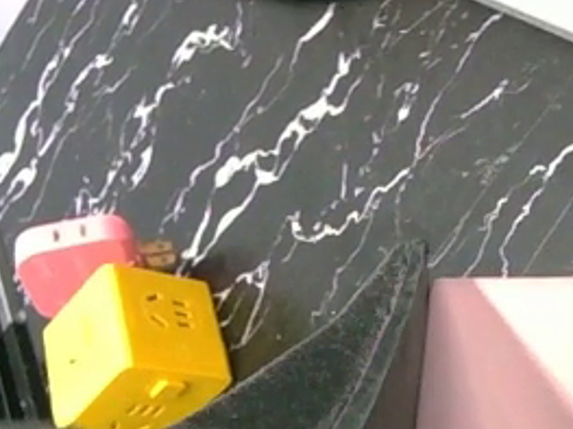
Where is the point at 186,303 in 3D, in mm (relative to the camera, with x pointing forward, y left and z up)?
(495, 45, -43)

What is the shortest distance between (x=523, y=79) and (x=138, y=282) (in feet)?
0.696

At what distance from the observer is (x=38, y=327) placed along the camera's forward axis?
0.654 m

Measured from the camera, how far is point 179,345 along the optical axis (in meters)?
0.476

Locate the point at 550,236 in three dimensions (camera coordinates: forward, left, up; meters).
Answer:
(0.352, -0.100, -0.009)

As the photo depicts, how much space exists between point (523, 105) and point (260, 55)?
0.200 m

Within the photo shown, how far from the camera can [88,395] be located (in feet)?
1.524

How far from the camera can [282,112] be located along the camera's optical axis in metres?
0.509

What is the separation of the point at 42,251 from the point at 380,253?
0.183 meters

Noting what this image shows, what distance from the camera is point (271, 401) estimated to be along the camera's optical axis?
8.9 cm

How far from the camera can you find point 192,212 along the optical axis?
1.806ft

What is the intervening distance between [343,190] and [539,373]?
33.7 centimetres

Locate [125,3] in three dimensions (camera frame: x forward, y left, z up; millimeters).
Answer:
(684, 105, 145)

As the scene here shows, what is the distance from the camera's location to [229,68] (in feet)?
1.837

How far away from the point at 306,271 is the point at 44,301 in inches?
6.09

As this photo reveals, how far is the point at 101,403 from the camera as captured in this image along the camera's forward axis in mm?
465

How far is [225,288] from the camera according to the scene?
0.508 m

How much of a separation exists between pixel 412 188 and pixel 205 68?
0.669ft
